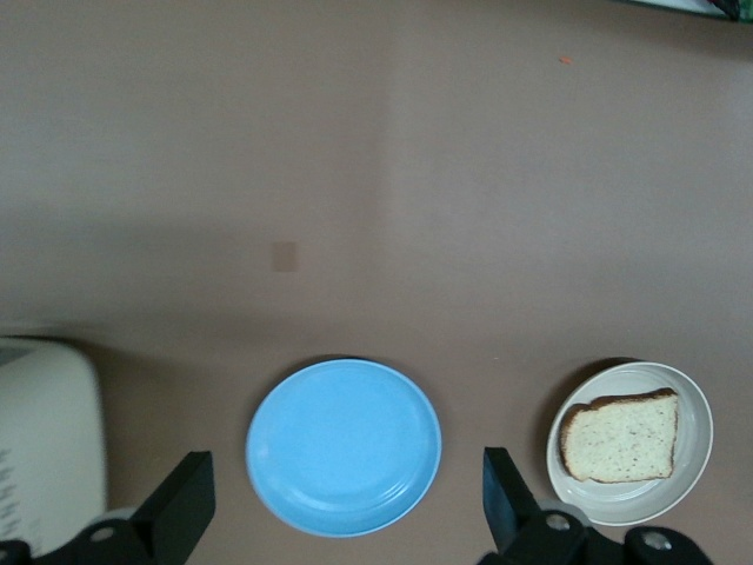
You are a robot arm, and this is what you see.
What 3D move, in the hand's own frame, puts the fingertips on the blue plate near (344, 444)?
Left 0.029 meters, down 0.133 meters and forward 0.312 meters

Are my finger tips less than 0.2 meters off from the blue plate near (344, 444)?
No

